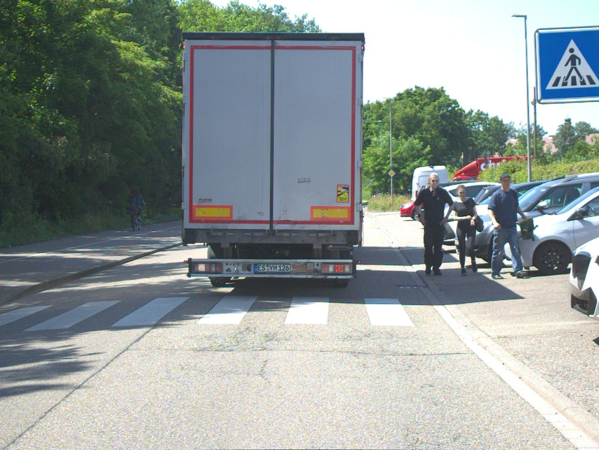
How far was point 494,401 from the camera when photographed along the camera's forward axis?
30.8ft

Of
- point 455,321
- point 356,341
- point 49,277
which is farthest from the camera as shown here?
point 49,277

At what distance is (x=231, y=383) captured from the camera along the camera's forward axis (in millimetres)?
10176

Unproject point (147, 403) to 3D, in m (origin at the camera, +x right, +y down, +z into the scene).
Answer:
(-1.09, 1.27, 9.18)

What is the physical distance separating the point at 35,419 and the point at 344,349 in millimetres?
4354

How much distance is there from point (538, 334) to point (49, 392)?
5701mm

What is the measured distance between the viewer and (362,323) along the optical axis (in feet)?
48.7

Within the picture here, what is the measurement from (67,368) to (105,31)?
39.0 meters

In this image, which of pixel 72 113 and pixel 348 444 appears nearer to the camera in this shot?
pixel 348 444

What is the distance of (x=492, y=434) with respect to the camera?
813 cm

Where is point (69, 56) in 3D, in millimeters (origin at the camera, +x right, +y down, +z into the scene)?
(-8440, -6143, 47117)

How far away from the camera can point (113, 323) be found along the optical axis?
15311 millimetres

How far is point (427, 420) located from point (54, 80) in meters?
39.7

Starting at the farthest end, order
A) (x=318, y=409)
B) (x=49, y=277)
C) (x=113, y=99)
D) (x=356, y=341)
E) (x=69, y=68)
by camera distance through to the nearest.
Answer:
(x=113, y=99)
(x=69, y=68)
(x=49, y=277)
(x=356, y=341)
(x=318, y=409)

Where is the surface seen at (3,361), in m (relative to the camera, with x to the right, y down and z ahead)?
(-2.77, 1.27, 12.02)

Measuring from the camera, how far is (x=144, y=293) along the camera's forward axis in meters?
19.9

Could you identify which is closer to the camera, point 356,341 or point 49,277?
point 356,341

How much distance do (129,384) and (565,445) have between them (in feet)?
12.6

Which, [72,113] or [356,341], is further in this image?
[72,113]

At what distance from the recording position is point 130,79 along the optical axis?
55.1 meters

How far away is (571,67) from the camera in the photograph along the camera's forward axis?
14033 mm

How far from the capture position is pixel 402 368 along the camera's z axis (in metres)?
11.3

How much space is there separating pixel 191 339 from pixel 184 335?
1.47ft
